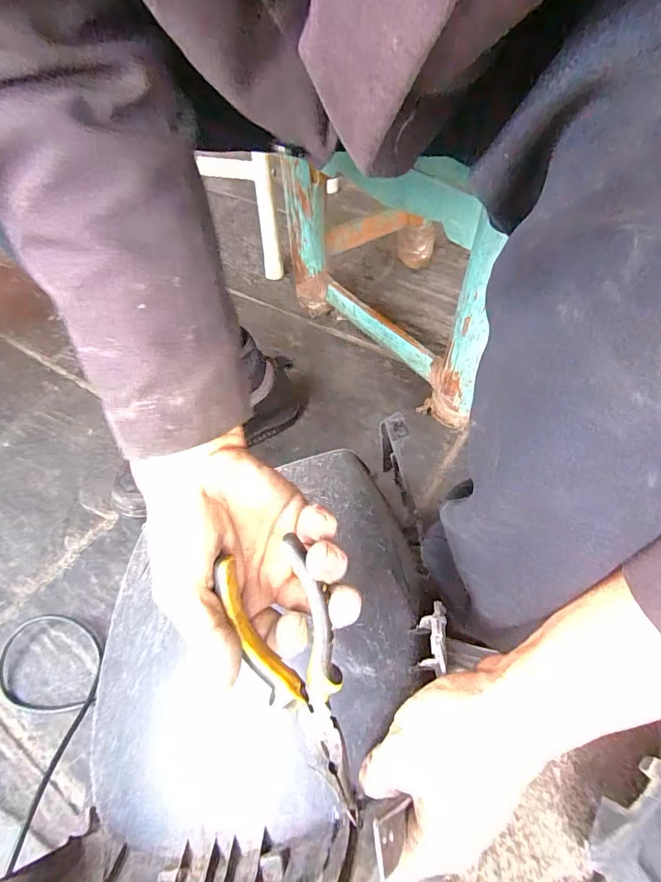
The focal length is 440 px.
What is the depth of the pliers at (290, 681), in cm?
23.6
